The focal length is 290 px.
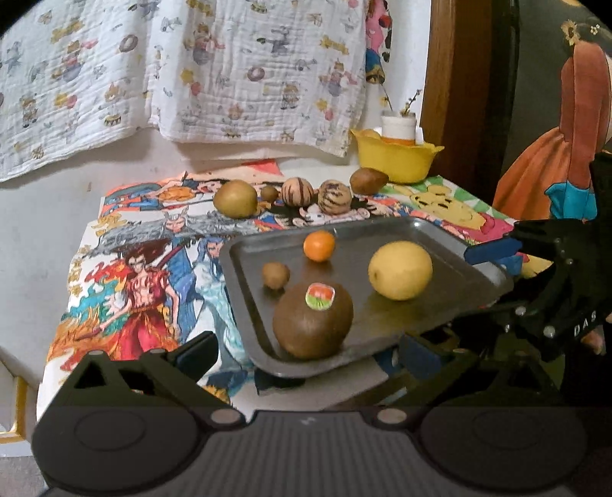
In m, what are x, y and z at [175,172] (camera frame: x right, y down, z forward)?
(-0.276, -0.192, 0.519)

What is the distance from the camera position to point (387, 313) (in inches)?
9.97

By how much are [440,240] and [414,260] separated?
0.17 m

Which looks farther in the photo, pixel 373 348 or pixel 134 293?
pixel 134 293

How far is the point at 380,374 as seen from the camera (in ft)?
0.63

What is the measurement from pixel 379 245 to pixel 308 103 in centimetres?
38.5

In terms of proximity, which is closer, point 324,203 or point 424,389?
point 424,389

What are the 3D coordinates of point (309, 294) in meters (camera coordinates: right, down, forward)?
(0.000, 0.020, 0.188)

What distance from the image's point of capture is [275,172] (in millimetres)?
595

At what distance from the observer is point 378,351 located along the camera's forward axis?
0.633 feet

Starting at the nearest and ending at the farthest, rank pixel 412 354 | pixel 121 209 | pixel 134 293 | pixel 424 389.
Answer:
pixel 424 389
pixel 412 354
pixel 134 293
pixel 121 209

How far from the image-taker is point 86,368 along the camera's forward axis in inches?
2.66

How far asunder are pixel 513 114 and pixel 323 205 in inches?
26.73

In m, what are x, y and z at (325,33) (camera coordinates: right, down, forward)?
(0.036, -0.499, 0.459)

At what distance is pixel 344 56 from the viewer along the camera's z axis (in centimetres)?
50.1

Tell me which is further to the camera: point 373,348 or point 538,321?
point 373,348

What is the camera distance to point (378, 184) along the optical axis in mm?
505

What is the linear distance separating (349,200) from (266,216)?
127mm

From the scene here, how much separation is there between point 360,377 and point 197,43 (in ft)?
1.81

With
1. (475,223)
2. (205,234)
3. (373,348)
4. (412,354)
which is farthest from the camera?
(475,223)

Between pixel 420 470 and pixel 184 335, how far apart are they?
0.21m

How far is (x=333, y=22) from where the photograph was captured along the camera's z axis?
44.6 centimetres

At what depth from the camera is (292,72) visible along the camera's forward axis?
1.612 ft
